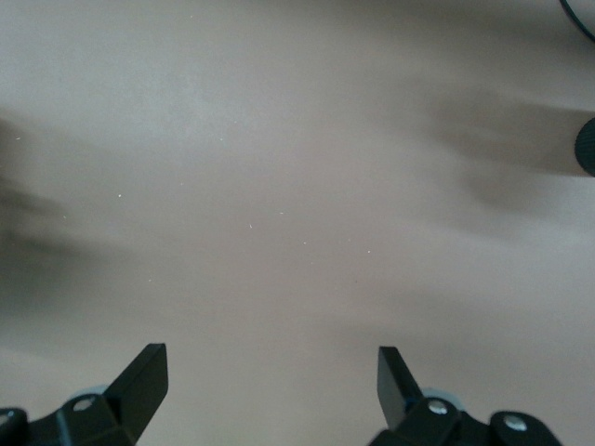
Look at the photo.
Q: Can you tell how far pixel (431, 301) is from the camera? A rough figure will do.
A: 0.58 m.
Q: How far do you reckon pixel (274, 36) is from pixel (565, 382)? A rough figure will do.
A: 0.72 m.
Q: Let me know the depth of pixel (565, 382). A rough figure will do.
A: 0.58 m.
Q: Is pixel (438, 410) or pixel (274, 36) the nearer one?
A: Pixel (438, 410).
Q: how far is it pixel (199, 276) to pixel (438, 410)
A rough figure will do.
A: 0.53 m.
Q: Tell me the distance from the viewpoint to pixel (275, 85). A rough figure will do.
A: 0.55 m.
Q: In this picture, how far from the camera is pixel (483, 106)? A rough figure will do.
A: 0.54 m.
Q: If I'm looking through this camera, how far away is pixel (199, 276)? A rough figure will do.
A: 0.59 m.
